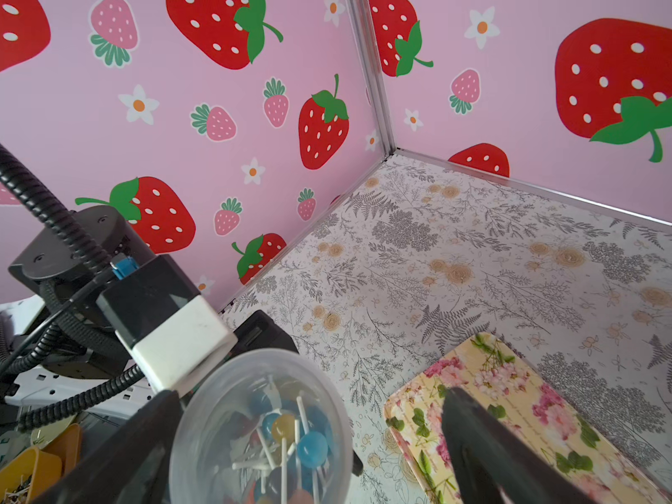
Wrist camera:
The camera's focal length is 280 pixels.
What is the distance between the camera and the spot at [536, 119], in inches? 22.5 in
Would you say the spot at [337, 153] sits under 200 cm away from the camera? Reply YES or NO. YES
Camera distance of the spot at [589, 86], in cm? 48.6 cm
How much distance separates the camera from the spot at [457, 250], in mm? 609 mm
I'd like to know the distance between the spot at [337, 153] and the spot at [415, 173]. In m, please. 0.226 m
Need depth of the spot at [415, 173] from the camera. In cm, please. 79.8 cm
